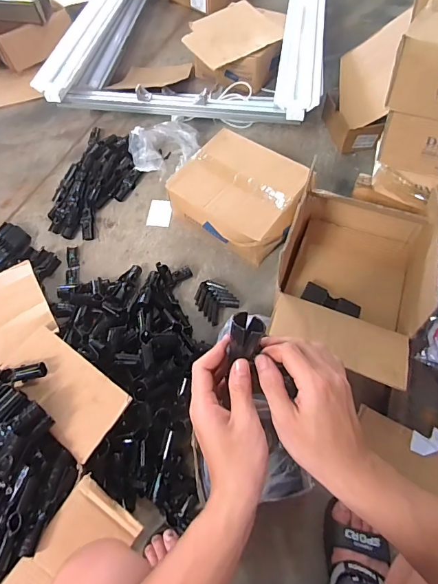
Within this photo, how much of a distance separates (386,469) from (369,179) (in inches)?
29.52

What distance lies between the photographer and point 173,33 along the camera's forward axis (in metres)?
1.566

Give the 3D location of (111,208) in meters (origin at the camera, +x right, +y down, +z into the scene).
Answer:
(-0.327, -0.256, 1.142)

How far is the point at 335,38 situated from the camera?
62.33 inches

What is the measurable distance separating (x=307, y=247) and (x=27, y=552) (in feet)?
2.739

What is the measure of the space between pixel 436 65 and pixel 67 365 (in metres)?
0.847

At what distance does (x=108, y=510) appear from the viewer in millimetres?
696

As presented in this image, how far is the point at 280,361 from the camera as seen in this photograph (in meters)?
0.397

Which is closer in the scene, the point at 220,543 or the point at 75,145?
the point at 220,543

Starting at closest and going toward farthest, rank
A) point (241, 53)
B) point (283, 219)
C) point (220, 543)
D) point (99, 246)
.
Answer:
point (220, 543) → point (283, 219) → point (99, 246) → point (241, 53)

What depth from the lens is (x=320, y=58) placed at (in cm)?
114.2

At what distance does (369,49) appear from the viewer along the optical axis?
1.096m

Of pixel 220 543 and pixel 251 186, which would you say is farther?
pixel 251 186

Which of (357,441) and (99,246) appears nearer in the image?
(357,441)

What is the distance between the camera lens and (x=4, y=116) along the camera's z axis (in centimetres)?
134.4

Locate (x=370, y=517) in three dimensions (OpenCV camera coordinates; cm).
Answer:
(12.8, 19.0, 35.6)

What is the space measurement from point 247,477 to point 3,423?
49.6 cm

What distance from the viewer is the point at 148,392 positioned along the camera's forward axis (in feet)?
2.623

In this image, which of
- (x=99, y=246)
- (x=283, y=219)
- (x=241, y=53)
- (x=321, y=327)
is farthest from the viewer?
(x=241, y=53)

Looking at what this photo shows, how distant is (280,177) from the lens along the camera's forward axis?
1.023m

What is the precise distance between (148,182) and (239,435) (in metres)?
0.967

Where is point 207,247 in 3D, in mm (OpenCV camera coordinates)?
(-33, -129, 1074)

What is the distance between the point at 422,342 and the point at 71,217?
959 mm
